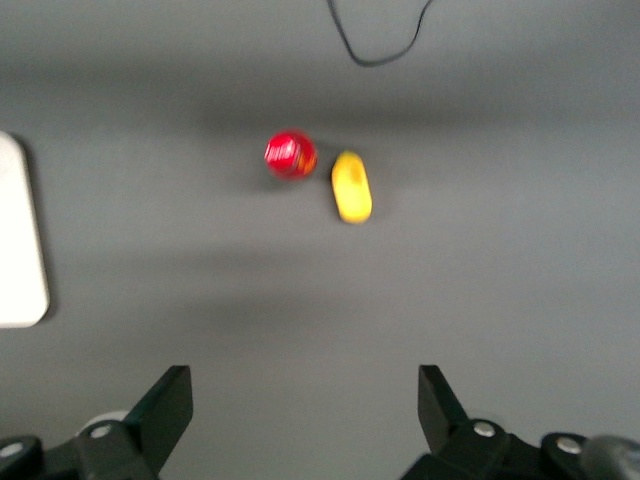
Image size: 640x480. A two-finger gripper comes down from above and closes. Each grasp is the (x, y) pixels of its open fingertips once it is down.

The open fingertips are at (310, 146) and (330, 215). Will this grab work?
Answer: No

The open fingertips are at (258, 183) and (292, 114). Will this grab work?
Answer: Yes

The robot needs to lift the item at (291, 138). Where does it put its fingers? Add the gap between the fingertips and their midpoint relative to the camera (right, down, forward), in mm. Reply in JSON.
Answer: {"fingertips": [[277, 118], [300, 188]], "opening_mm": 69, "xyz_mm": [-34, -83, 369]}

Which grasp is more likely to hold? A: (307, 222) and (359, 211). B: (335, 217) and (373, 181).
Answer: B

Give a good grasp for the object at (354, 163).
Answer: [[341, 221], [363, 155]]

